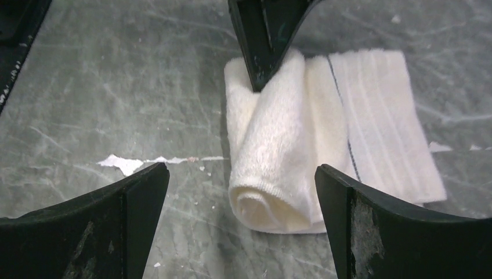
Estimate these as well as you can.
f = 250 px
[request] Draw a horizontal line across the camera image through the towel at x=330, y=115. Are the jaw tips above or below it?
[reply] below
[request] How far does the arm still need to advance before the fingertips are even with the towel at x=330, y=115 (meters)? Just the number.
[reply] 0.079
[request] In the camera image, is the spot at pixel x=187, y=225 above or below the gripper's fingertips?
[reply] below
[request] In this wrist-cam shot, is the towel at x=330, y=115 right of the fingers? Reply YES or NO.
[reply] YES
